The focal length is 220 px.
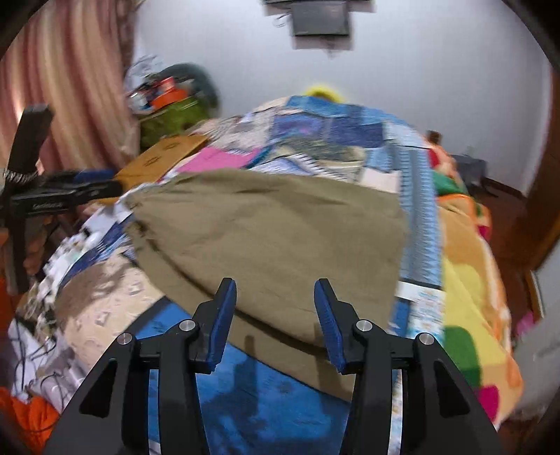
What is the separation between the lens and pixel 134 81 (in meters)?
1.286

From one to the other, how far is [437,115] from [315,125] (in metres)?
1.219

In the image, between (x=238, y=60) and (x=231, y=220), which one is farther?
(x=238, y=60)

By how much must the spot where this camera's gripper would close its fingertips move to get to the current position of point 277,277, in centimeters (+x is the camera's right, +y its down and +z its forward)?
(0.2, 0.4, 6.6)

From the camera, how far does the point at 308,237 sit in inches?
9.41

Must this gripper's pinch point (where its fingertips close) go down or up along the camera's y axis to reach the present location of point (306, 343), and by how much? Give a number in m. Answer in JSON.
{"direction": "down", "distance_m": 0.054}

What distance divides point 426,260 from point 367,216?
0.390ft

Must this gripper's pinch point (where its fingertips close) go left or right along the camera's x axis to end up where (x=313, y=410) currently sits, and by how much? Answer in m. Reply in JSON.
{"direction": "right", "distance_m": 0.029}

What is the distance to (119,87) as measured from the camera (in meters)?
1.178

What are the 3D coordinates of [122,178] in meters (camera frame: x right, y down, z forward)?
(-0.622, -0.222, 0.713)

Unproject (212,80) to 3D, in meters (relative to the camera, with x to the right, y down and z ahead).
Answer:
(-0.509, -1.268, 1.435)

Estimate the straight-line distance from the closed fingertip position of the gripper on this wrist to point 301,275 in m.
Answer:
0.076

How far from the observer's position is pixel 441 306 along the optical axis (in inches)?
7.75

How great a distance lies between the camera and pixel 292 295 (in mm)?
181

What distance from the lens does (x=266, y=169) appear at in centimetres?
38.5

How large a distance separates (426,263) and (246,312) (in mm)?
257

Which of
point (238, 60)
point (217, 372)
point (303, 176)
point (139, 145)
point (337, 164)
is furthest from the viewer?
point (139, 145)

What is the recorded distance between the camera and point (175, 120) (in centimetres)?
134.8

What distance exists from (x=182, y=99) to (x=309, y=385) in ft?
5.998

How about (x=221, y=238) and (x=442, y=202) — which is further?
(x=442, y=202)

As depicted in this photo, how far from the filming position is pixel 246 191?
0.951 ft

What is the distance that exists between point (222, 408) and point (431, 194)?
0.466 metres

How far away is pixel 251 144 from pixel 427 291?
65.2 cm

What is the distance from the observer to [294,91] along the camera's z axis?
135.6 cm

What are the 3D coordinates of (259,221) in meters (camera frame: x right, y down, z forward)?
(-0.016, -0.012, 0.250)

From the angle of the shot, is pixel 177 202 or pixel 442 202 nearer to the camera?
pixel 177 202

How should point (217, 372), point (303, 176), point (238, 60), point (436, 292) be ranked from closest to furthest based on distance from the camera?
point (217, 372), point (436, 292), point (303, 176), point (238, 60)
